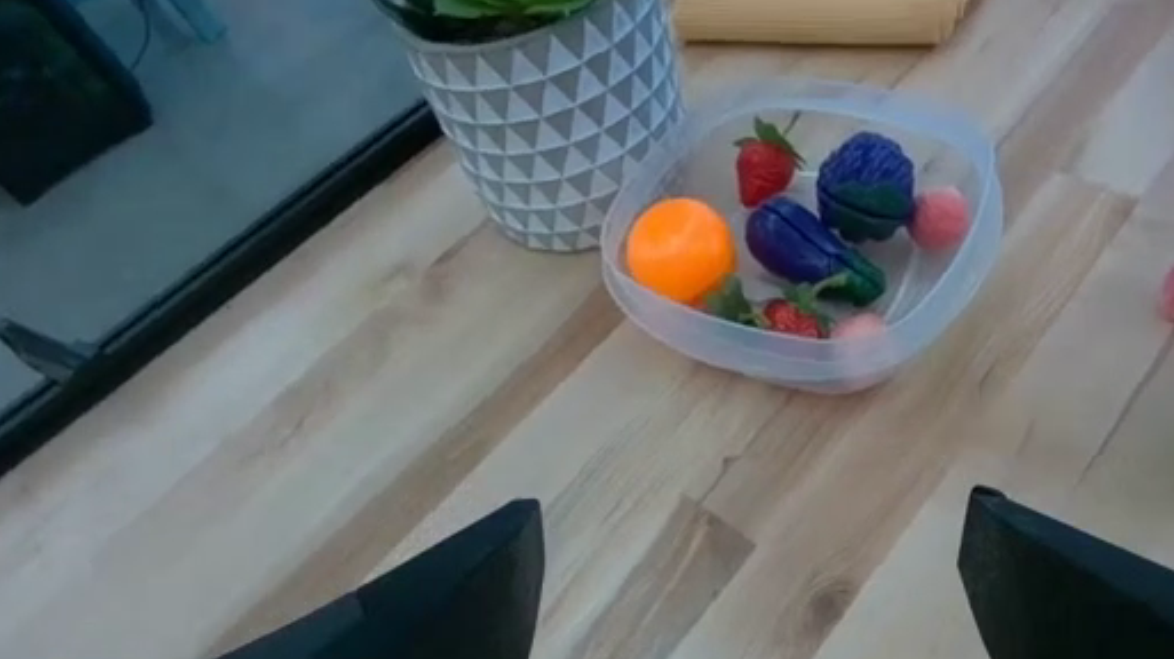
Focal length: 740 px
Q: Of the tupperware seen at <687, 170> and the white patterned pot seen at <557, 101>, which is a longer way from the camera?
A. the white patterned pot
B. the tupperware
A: B.
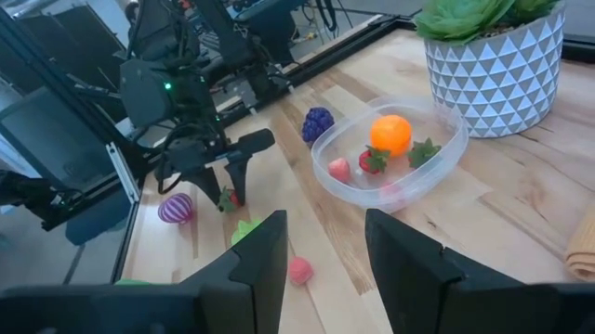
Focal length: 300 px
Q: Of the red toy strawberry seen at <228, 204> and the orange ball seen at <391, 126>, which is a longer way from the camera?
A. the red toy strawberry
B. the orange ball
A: A.
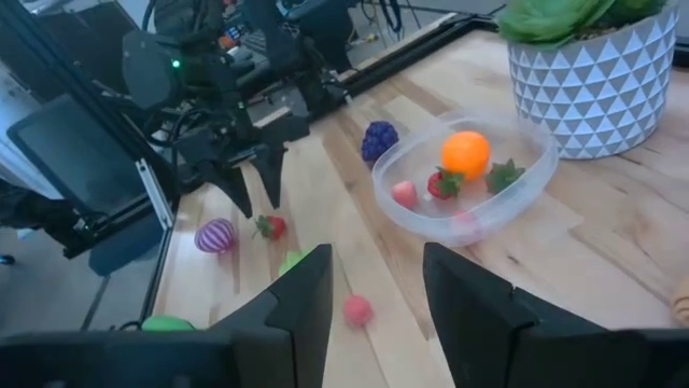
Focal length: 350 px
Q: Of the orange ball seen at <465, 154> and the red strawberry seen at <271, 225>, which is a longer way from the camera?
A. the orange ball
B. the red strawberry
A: B.
